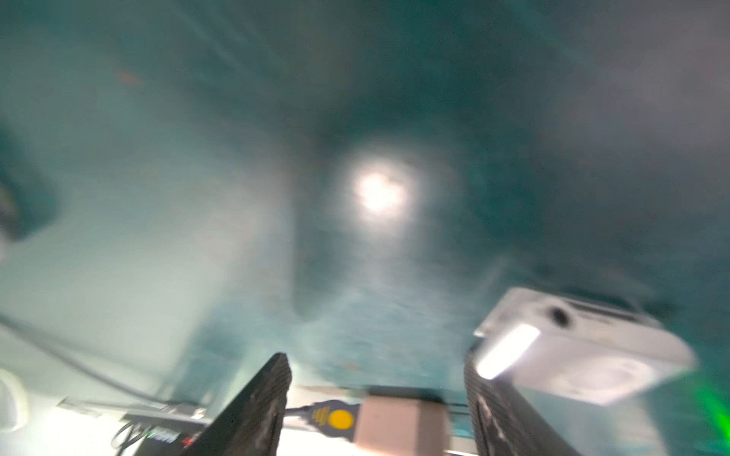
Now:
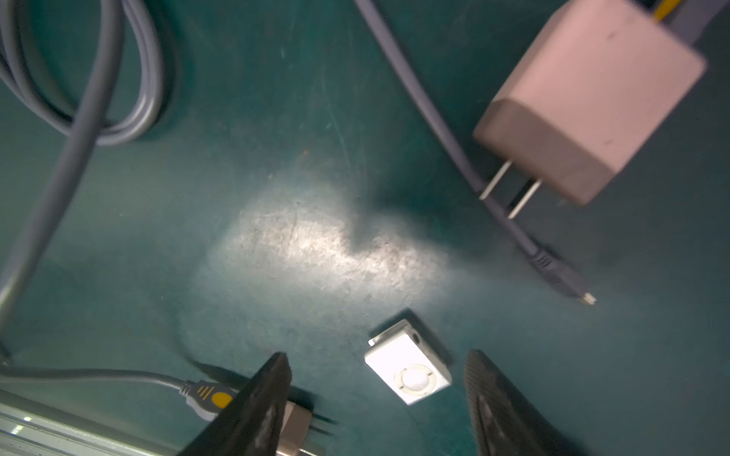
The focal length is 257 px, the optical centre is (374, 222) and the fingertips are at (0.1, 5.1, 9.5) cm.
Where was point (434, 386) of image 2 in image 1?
[644, 376]
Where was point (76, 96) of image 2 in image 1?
out of view
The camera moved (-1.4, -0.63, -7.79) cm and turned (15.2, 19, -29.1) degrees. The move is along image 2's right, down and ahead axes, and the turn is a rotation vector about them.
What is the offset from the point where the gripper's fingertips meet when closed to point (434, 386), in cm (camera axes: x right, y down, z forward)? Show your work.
Match in image 1: (644, 376)
Lens distortion: small
With the camera's turn undone = (644, 376) rotated by (-15.2, -19, 29.1) degrees = (436, 542)
Disparity in y = 542 - 386 = 156 px
Pixels from centre = 542 - 222 = 320 px
Depth = (focal length · move down - pixels from centre · move ahead) / disparity = (257 · (-0.63) - 320 · (-7.79)) / 156 = (-161.91 - (-2492.8)) / 156 = 2330.89 / 156 = 14.9 cm
Right of the camera ≈ 3.5 cm
Down from the camera ≈ 8.9 cm
From the fingertips = (right, down, depth) - fingertips = (3.5, 8.9, 14.9) - (0.1, 5.1, 9.5) = (3.4, 3.8, 5.4) cm
If I closed now, would that point be between the fingertips? no
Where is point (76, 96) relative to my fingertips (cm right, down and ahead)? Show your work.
Match in image 1: out of view, so can't triangulate
Estimated depth ≈ 12.8 cm
Right of the camera ≈ -15.0 cm
Down from the camera ≈ -5.9 cm
From the fingertips = (right, down, depth) - fingertips = (-15.0, -5.9, 12.8) - (0.1, 5.1, 9.5) = (-15.1, -11.0, 3.3) cm
If I closed now, would that point be between the fingertips? no
